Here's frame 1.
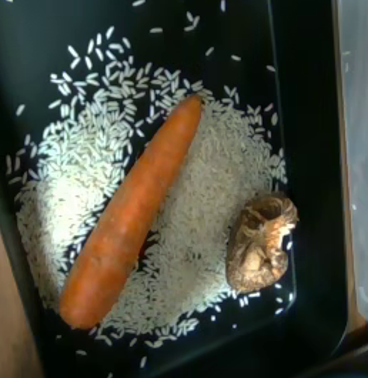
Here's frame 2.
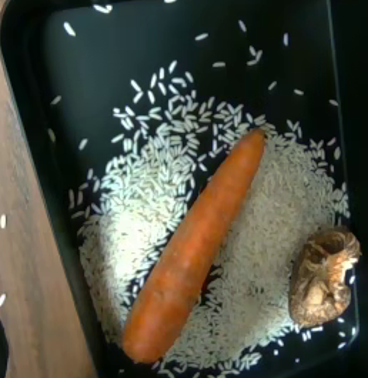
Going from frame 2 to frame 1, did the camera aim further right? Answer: yes
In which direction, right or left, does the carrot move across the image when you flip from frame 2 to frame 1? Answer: left
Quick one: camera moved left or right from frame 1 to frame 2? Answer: left
